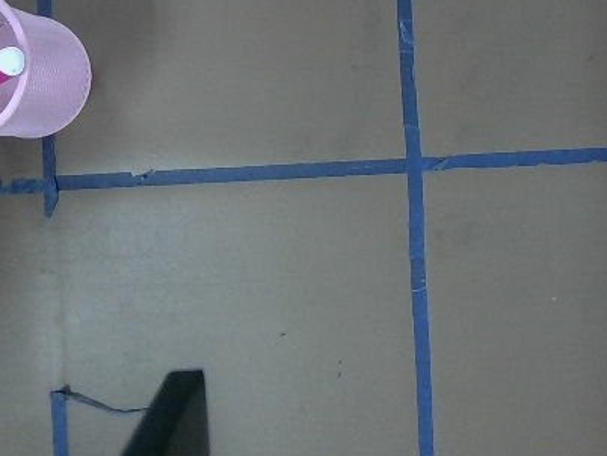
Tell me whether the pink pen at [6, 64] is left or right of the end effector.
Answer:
Left
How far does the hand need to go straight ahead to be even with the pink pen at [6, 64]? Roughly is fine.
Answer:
21 centimetres
